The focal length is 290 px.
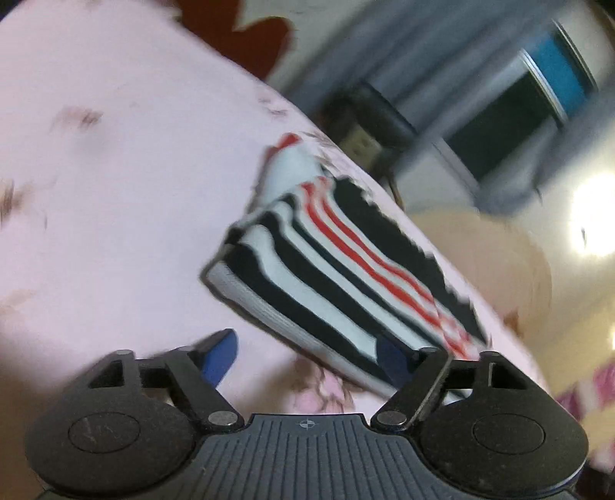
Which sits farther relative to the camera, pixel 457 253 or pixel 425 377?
pixel 457 253

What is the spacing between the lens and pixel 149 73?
0.237 metres

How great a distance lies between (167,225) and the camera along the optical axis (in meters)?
0.173

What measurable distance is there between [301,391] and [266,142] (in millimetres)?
278

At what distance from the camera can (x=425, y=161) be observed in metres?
1.543

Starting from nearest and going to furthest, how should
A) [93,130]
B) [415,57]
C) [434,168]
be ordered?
[93,130] → [415,57] → [434,168]

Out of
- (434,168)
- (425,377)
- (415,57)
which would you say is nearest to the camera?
(425,377)

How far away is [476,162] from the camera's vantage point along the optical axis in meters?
1.516

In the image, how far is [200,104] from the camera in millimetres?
273

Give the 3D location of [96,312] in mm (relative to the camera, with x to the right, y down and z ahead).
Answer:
(-106, 24, 113)

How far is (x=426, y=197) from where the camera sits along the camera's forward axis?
166.7cm

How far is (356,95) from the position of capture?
3.732ft

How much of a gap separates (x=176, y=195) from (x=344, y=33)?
1471 mm

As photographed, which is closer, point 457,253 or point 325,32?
point 325,32

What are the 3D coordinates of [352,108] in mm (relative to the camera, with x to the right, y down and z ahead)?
(183, -702, 1171)

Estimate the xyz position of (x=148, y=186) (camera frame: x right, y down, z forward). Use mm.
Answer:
(-113, -54, 173)

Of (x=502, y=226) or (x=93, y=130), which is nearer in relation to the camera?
(x=93, y=130)

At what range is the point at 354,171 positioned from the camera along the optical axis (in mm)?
479

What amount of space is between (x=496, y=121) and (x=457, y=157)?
372mm

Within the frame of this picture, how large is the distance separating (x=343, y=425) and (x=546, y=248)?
2.316m

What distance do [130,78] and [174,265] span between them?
223mm

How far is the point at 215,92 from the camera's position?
31.9cm

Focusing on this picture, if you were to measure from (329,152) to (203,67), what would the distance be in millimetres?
250
